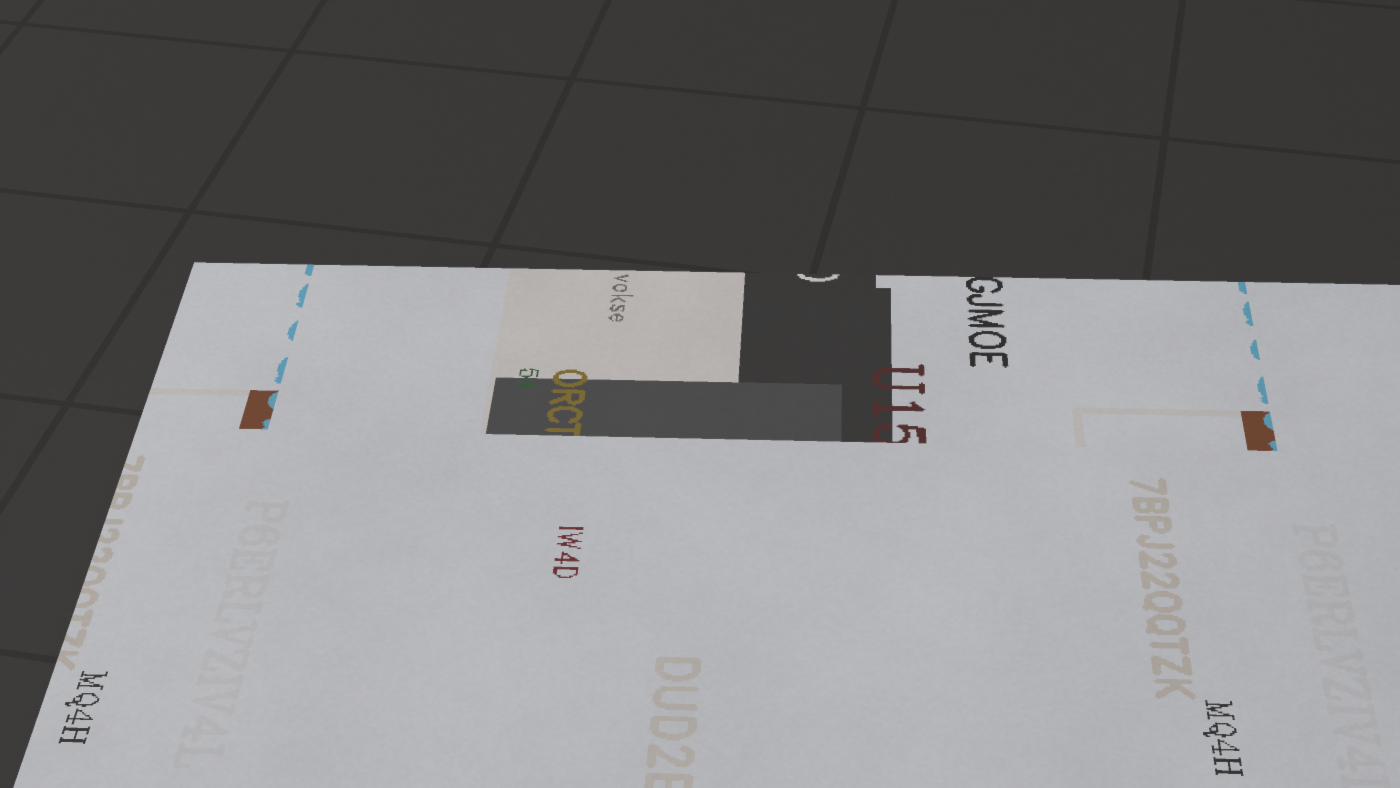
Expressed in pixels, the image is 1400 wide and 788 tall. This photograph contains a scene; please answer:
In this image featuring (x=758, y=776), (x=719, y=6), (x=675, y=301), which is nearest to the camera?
(x=758, y=776)

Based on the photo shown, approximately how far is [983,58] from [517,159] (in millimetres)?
88

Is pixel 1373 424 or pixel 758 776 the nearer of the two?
pixel 758 776

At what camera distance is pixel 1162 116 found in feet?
1.49

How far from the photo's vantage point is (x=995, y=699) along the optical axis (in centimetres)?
32.6

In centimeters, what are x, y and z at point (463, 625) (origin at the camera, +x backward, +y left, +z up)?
(-33.8, 3.0, -3.0)

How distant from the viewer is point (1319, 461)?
361 mm

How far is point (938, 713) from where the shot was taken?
32.4 centimetres

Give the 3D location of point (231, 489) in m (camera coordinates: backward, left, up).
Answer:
(-0.360, 0.064, -0.013)

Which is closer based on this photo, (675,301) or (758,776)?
(758,776)

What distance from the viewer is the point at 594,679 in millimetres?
330

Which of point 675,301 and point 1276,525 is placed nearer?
point 1276,525

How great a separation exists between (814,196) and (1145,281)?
6.6cm

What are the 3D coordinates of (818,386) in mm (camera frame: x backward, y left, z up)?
(-376, -17, 1)

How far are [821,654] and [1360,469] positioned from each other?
0.08 meters

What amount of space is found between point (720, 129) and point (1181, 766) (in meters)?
0.17

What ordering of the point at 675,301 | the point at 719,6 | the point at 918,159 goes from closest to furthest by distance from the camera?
the point at 675,301 → the point at 918,159 → the point at 719,6

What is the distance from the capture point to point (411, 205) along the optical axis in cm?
43.7

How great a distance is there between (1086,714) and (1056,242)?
0.12 m

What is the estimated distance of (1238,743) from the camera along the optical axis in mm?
320

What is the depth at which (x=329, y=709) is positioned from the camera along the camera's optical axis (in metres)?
0.33

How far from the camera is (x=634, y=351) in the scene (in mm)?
383

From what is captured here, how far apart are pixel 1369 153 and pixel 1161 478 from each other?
4.44 inches
